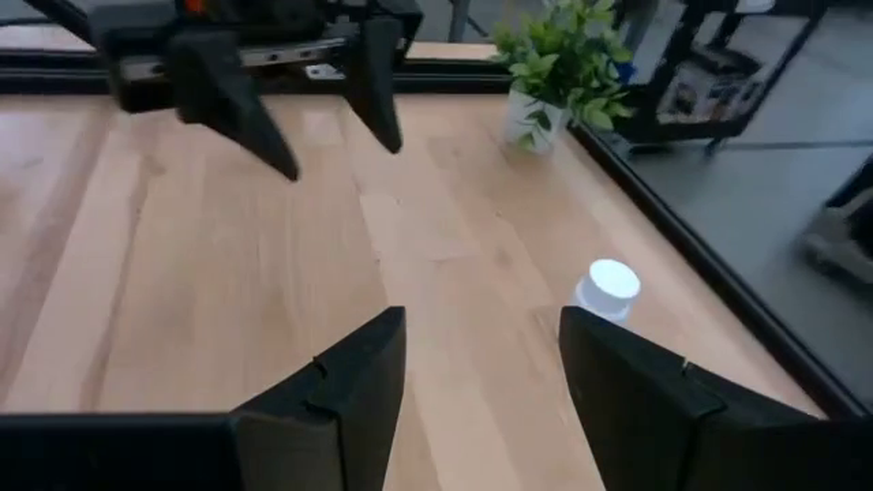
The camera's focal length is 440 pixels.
Which vertical direction in the image should the gripper move in to line up with the potted plant?
Up.

State whether the gripper appears to the left or right of the potted plant in the photo.
Left.

Should the gripper translate right or left in the image frame to decrease separation from the bottle cap at <607, 291>?
Right.

Which way does the bottle cap at <607, 291> have to go in the picture to reach the potted plant? Up or down?
Up.

